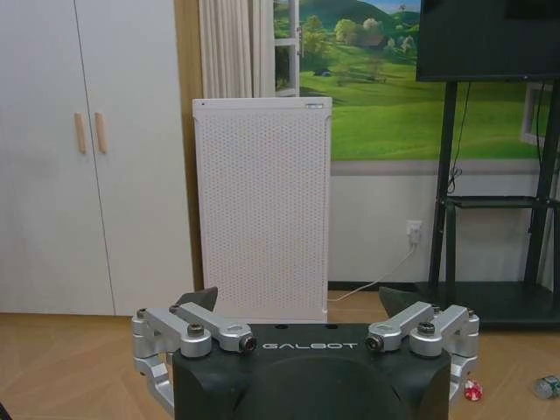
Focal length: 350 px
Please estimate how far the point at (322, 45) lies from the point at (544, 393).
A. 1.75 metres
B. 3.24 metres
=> A
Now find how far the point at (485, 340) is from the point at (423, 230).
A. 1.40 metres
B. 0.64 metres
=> B
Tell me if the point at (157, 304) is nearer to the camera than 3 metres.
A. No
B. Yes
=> B
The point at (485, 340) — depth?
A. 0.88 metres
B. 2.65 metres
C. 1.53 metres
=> C
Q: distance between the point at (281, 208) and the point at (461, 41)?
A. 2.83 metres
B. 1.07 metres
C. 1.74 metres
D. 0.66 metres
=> B
